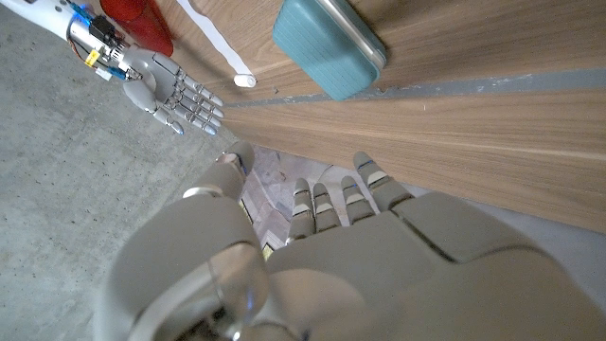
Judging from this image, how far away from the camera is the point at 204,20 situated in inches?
14.49

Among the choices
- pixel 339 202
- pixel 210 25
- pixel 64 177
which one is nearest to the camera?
pixel 210 25

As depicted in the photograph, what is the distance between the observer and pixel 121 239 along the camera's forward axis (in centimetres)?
82.9

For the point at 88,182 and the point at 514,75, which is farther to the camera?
the point at 88,182

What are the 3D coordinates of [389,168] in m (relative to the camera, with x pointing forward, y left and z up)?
(0.467, -0.202, 0.016)

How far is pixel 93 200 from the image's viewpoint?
0.768 metres

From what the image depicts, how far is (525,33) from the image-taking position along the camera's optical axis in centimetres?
16.2

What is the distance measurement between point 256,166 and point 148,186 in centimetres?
43.7

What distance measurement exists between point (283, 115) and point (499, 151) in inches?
16.15

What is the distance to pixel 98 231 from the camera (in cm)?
78.7

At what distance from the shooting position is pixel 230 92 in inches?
23.44

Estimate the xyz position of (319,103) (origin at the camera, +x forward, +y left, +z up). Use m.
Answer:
(0.397, -0.039, 0.125)

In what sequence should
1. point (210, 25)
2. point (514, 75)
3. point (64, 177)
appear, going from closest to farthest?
point (514, 75) → point (210, 25) → point (64, 177)

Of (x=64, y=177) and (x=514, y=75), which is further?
(x=64, y=177)

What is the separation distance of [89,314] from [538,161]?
1.317 m

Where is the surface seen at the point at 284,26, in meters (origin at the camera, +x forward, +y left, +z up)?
(0.215, 0.014, 0.141)

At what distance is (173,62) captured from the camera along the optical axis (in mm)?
449

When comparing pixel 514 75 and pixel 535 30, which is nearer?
pixel 535 30

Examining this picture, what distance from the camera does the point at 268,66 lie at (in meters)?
0.387

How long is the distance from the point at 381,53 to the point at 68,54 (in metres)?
0.972

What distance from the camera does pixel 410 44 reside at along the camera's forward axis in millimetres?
214

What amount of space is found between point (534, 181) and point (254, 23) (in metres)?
0.435

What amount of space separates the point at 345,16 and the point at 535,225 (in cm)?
41.6
